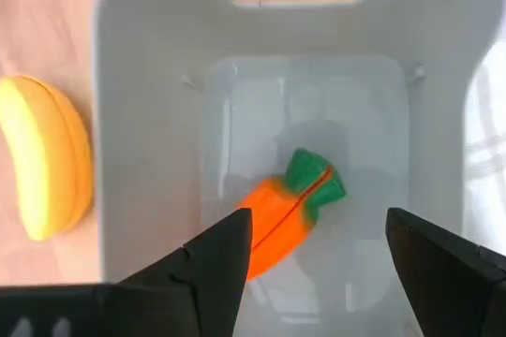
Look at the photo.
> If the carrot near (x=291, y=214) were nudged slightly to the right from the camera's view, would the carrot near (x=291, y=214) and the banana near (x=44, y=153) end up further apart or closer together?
Further apart
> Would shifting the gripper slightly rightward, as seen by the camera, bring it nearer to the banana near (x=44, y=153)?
No
